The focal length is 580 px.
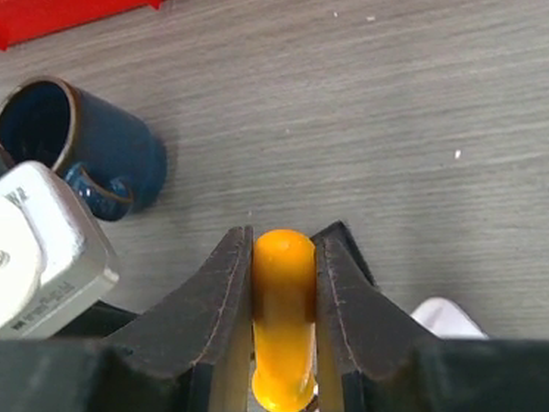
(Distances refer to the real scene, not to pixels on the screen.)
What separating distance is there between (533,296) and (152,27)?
281 millimetres

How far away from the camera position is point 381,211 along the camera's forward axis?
0.28 meters

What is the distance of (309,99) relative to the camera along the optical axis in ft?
1.01

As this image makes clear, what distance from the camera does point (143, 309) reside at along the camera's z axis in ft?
1.09

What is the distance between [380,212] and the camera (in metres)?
0.28

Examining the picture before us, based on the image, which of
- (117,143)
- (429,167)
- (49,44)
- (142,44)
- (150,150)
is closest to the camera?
(429,167)

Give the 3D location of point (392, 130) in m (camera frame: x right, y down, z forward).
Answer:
(0.058, -0.038, 0.283)

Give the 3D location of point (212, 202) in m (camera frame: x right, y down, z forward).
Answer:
(-0.034, -0.002, 0.325)

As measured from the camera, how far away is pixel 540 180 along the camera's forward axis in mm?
246

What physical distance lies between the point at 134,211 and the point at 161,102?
71mm

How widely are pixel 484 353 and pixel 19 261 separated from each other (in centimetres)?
14.5

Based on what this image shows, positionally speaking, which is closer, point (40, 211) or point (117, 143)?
point (40, 211)

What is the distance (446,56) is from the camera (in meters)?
0.28

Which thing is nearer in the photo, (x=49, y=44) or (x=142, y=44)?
(x=142, y=44)

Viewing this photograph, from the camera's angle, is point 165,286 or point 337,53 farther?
point 165,286

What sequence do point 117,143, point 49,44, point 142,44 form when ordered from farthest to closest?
point 49,44
point 142,44
point 117,143

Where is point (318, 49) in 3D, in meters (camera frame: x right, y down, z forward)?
(0.024, -0.086, 0.313)

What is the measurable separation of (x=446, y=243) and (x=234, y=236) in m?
0.15

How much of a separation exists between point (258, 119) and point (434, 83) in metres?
0.10

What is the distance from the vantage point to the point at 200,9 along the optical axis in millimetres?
359

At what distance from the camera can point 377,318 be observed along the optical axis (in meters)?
0.09

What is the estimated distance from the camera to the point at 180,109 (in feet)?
1.15
